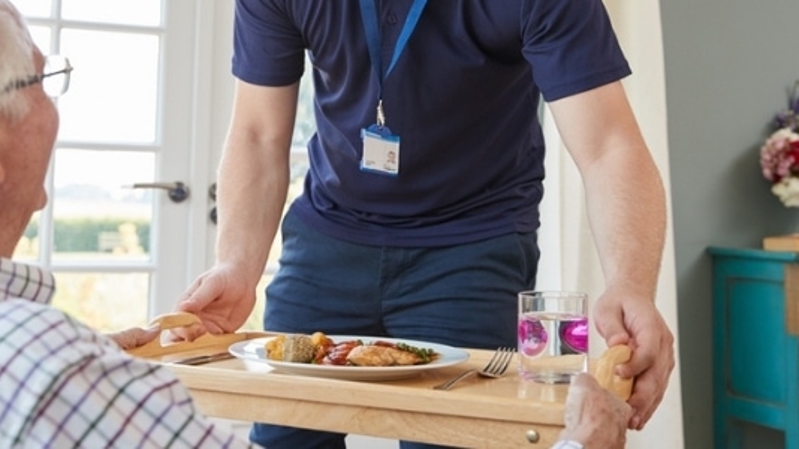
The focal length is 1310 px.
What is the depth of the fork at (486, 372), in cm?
157.8
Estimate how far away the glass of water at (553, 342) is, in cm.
152.7
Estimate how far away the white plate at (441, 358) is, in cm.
147.3
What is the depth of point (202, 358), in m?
1.594
